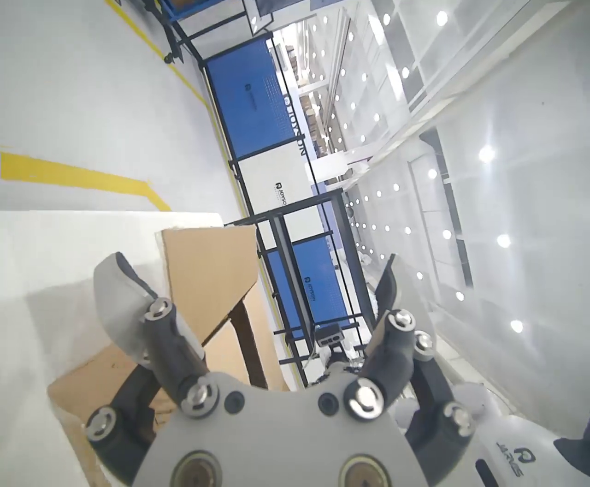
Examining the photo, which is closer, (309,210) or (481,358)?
(309,210)

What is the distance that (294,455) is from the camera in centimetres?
5.0

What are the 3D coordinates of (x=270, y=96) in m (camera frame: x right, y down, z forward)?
(-0.159, -2.053, 2.932)

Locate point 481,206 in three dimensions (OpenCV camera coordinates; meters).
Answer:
(3.796, -0.784, 4.000)

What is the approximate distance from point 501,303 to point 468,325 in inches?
45.93

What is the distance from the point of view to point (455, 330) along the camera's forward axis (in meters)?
5.052

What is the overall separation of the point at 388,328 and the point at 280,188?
317.7cm

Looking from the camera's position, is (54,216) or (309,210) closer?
(54,216)

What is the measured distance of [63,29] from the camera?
0.970 metres

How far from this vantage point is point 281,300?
343.1 centimetres

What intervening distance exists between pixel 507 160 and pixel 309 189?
11.089ft

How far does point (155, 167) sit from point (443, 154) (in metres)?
5.394

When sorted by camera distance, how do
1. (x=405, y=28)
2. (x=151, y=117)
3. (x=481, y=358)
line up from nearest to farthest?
(x=151, y=117) < (x=405, y=28) < (x=481, y=358)

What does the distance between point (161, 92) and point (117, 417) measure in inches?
97.62

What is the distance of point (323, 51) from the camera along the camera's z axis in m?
4.784

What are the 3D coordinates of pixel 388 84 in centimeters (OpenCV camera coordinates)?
(221.3, -337.7, 439.1)

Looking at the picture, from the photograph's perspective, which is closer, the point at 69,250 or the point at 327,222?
the point at 69,250

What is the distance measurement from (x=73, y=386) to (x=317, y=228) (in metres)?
3.085

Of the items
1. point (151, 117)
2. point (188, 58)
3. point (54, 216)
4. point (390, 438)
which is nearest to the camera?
point (390, 438)

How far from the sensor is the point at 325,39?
4.536m

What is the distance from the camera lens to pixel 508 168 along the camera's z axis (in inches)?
132.87

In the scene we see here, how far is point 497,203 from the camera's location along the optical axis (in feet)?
12.188

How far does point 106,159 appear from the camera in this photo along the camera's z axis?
112.8 centimetres
